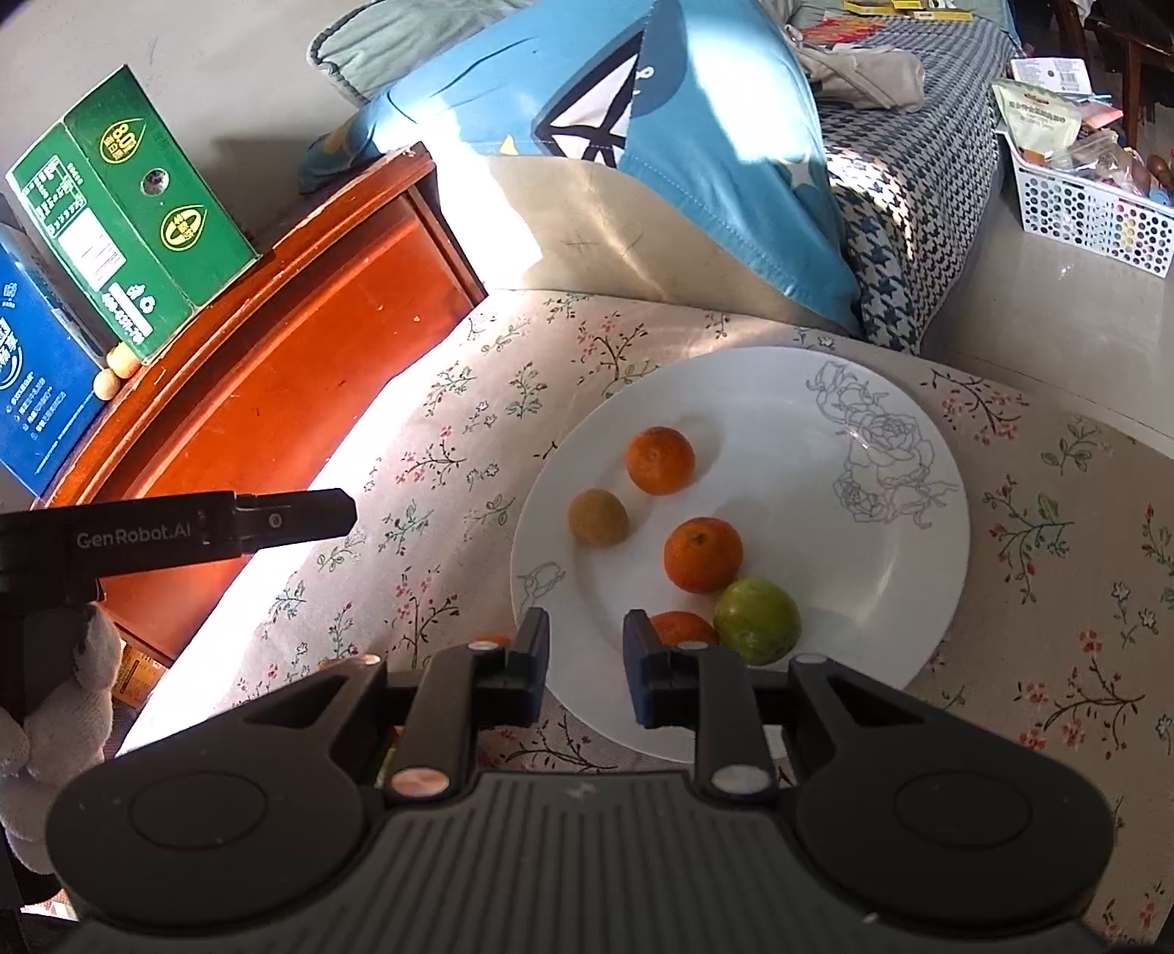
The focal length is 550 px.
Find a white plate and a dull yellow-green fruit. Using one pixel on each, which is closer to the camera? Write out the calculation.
White plate: at (837, 481), depth: about 22.2 cm
Dull yellow-green fruit: at (596, 518), depth: about 24.5 cm
Compare the depths: 22.2 < 24.5
Closer to the camera: white plate
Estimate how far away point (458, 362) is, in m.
0.423
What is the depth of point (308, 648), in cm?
30.4
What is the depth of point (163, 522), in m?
0.114
